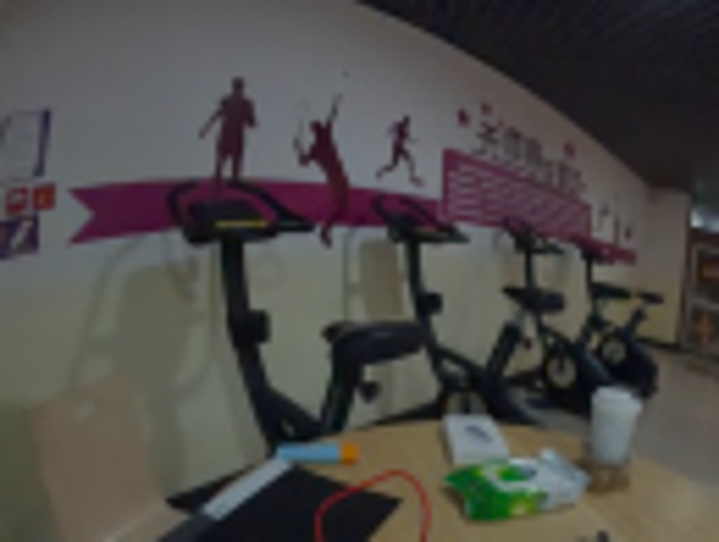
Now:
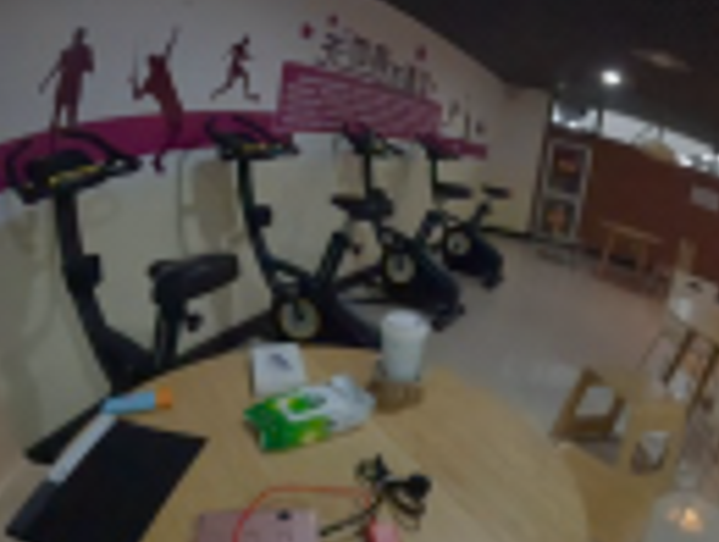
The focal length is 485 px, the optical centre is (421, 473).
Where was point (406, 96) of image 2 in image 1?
[559, 195]
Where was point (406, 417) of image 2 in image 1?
[617, 500]
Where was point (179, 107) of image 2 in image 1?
[345, 181]
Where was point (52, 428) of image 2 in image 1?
[197, 483]
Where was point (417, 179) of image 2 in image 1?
[574, 281]
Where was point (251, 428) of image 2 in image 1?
[453, 494]
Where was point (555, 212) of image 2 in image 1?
[701, 322]
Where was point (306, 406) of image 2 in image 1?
[516, 477]
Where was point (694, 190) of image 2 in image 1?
out of view
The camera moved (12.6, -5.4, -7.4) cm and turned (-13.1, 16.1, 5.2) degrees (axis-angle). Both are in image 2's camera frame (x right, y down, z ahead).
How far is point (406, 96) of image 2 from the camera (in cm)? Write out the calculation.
In image 1: (559, 195)
Lens distortion: too large to triangulate
Depth ≈ 337.4 cm
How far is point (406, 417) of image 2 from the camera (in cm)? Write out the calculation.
In image 1: (617, 500)
Lens distortion: too large to triangulate
Depth ≈ 89.8 cm
